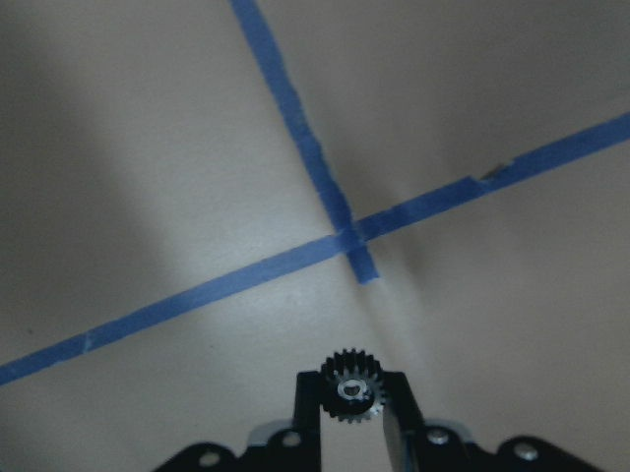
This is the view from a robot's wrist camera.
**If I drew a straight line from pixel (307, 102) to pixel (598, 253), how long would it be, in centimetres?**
~13.3 cm.

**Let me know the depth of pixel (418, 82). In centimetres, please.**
~17.3 cm.

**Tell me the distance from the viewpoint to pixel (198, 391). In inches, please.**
~8.9 in.

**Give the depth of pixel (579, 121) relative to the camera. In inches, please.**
~6.8 in.

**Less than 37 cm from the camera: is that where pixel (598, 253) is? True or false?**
True.

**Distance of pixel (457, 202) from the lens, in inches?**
~7.3 in.

